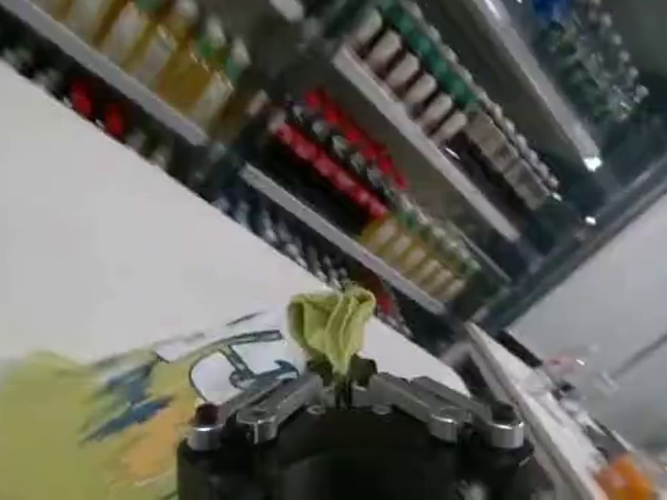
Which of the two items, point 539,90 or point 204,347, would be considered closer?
point 204,347

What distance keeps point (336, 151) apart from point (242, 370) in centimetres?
87.7

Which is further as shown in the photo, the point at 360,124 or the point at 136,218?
the point at 360,124

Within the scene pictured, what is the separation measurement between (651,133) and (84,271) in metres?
1.799

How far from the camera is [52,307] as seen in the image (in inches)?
11.75

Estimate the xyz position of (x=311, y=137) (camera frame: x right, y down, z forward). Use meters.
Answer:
(-0.058, -0.288, 1.160)

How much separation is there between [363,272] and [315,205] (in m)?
0.408

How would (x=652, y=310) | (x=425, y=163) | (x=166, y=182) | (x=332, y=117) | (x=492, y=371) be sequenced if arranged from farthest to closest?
(x=652, y=310)
(x=425, y=163)
(x=492, y=371)
(x=332, y=117)
(x=166, y=182)

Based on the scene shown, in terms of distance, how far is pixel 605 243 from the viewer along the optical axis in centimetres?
257.8

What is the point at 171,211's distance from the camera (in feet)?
1.717

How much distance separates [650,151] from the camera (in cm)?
153.2

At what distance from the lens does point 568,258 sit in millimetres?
2589

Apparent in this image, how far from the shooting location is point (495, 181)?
4.678 ft

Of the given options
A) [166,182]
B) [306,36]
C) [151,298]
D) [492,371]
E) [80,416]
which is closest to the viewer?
[80,416]

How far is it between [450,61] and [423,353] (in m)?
0.782

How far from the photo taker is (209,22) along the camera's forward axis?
1009 mm

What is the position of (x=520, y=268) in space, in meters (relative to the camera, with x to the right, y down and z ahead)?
(0.605, 0.060, 1.476)

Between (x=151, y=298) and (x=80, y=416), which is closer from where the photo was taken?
(x=80, y=416)

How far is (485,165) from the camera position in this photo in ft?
4.545

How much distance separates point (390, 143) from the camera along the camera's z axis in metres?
1.539

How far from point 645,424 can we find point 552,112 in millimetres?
3423

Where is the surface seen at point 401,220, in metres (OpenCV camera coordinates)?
(0.201, -0.086, 1.353)

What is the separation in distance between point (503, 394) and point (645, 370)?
2700 millimetres
